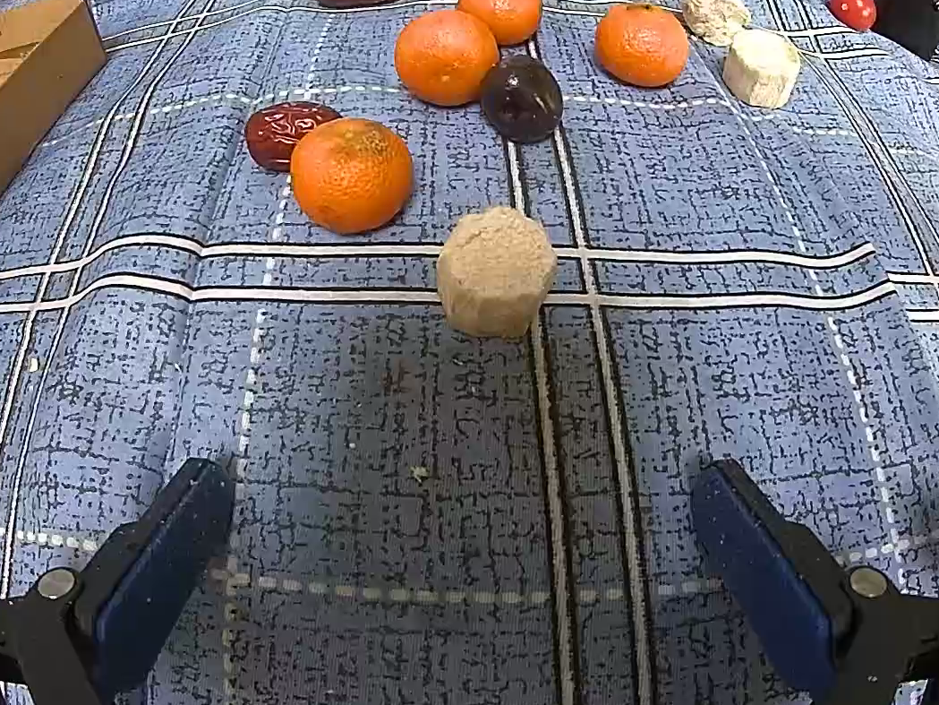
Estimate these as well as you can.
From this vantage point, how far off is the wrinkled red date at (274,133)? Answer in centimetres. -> 15.1 centimetres
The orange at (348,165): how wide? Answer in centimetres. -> 3.2 centimetres
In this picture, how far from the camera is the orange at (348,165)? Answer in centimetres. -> 13.1 centimetres
